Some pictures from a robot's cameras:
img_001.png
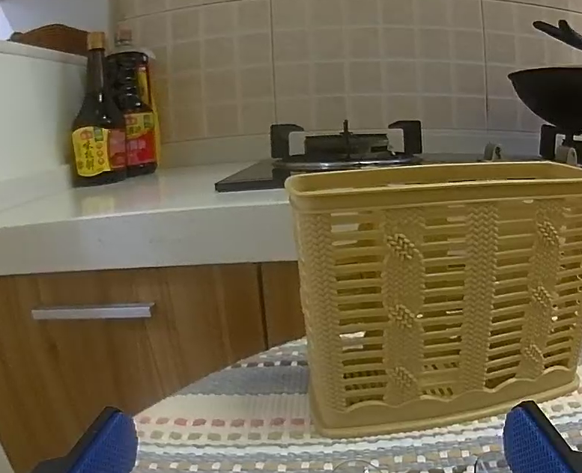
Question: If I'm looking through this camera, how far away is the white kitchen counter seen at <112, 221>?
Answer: 0.392 m

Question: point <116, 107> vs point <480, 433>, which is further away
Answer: point <116, 107>

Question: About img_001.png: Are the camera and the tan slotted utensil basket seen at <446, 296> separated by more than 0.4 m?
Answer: no

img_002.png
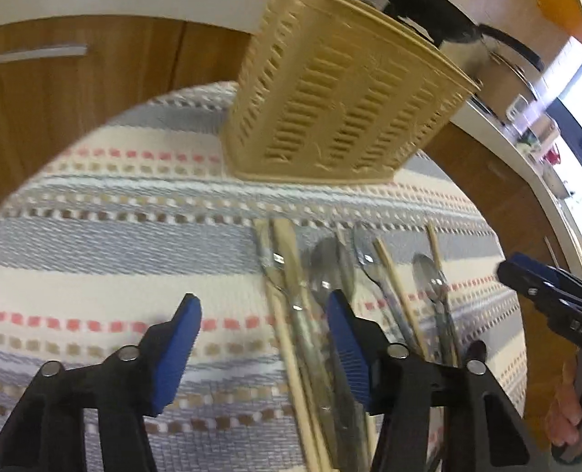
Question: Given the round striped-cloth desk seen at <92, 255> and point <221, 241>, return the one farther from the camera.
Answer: point <221, 241>

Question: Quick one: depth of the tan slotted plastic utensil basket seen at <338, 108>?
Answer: 0.168 m

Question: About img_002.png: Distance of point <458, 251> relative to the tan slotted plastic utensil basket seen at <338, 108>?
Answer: 0.236 m

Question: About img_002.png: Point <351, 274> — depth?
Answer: 0.206 m

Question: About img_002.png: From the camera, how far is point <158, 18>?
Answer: 0.191 m

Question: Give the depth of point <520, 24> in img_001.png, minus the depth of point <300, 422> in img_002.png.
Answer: 0.708 m

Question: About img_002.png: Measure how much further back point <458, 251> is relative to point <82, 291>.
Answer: 0.174 m

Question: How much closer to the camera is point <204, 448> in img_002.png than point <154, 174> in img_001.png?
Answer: 0.698 m

